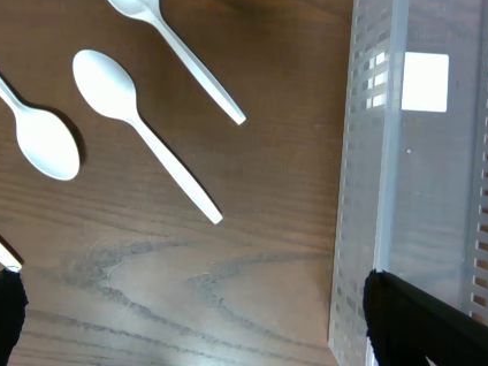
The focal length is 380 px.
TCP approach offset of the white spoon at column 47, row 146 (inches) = 7.4
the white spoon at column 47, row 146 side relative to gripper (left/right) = left
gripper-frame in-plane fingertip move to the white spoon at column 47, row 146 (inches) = 4.3 left, then 1.8 down
